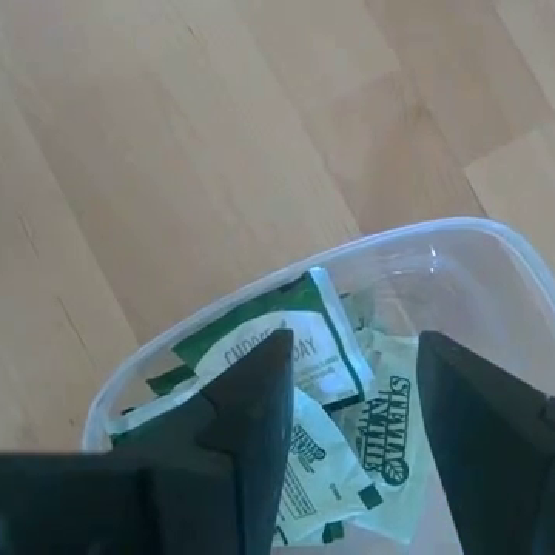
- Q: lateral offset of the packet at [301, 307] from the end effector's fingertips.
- left by 13 millimeters
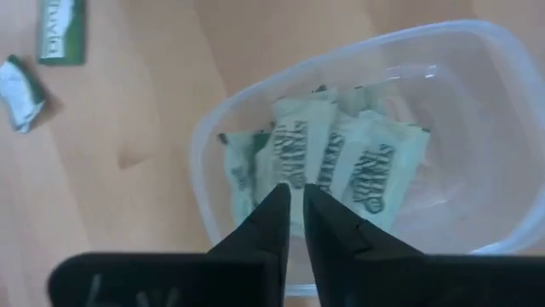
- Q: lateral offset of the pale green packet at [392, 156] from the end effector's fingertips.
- right by 46 millimeters
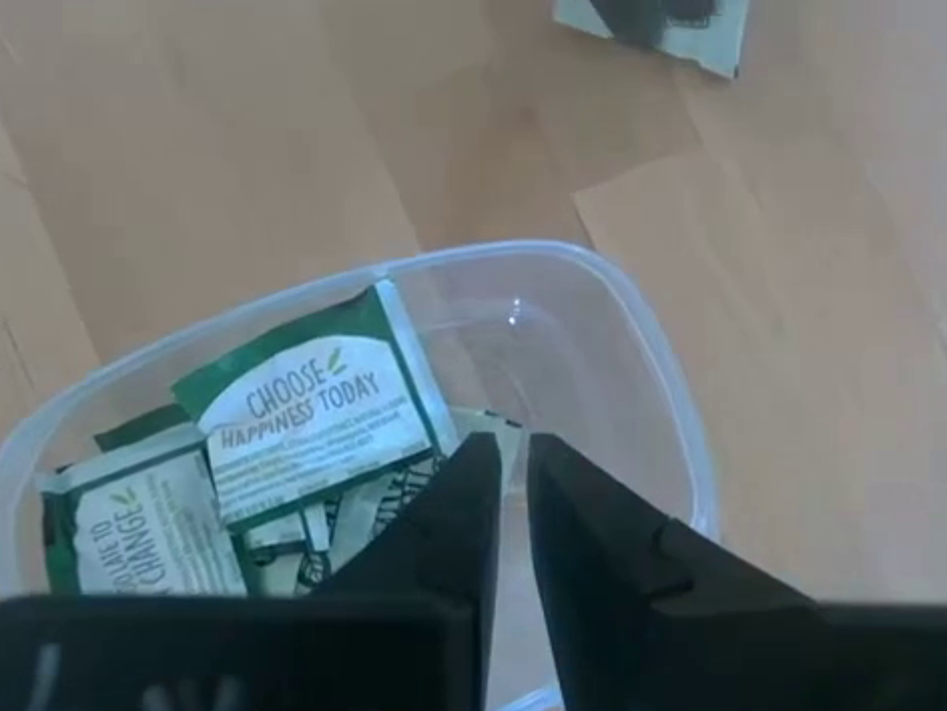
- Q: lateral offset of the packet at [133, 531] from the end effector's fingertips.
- left by 77 millimeters
